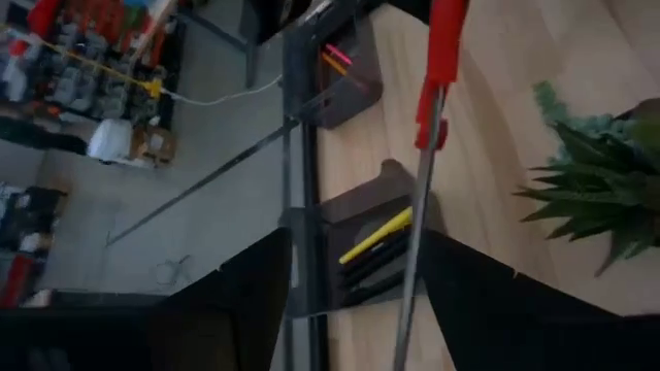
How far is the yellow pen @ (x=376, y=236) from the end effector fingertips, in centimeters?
30.5
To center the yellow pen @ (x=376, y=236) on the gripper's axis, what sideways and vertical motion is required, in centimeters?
right 4.4 / down 13.9
